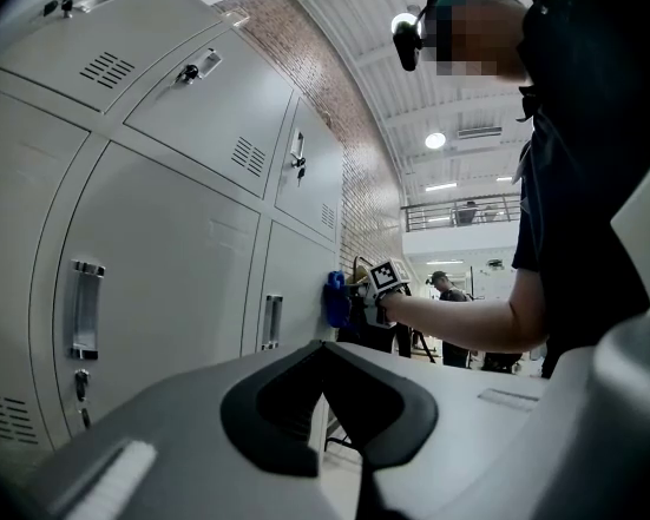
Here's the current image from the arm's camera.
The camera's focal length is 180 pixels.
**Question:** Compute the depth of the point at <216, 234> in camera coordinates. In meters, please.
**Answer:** 0.24 meters

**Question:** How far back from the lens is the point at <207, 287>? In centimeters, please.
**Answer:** 22 centimeters

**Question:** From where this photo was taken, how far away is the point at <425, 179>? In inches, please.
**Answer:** 198 inches

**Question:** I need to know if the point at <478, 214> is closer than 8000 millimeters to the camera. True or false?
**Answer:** true

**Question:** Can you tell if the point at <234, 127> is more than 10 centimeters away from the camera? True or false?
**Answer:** true

